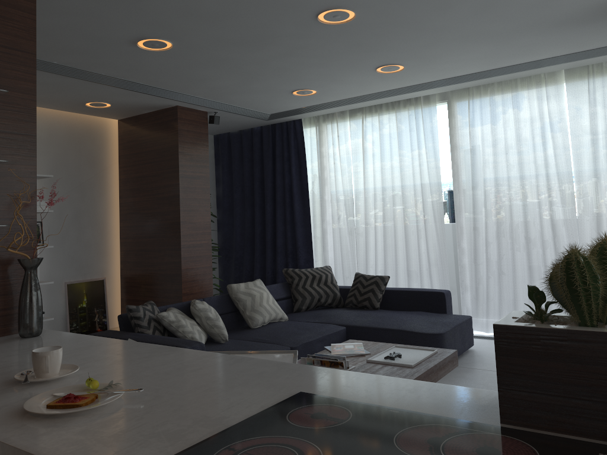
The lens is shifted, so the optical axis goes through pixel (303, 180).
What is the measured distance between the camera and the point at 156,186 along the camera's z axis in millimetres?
5825

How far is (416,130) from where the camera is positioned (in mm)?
5870

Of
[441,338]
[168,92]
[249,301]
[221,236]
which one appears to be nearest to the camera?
[441,338]

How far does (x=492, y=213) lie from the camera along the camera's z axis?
538cm

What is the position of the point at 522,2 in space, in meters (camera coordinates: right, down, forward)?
(1.40, -1.15, 3.35)

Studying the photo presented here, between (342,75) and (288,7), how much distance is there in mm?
1626

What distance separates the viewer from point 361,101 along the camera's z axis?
5893mm

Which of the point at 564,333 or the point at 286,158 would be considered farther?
the point at 286,158

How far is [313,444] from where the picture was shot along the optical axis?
3.35 feet

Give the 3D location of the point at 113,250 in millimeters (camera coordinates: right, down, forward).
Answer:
(-2252, 832, 6208)

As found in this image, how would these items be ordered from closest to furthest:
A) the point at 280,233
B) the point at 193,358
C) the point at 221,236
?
the point at 193,358
the point at 280,233
the point at 221,236

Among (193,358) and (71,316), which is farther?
(71,316)

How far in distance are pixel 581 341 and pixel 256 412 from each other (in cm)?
72

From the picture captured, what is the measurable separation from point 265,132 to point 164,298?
2.57 metres

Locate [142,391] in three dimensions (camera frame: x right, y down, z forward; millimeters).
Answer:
(-437, 573, 1422)

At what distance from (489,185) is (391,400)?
4.51m

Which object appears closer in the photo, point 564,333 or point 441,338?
point 564,333

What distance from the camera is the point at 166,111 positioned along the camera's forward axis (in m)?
5.78

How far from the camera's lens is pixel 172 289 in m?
5.60

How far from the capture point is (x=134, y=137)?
19.9ft

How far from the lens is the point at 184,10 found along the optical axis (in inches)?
128

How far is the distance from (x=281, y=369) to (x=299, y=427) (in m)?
0.47

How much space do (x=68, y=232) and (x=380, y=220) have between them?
3.52 m
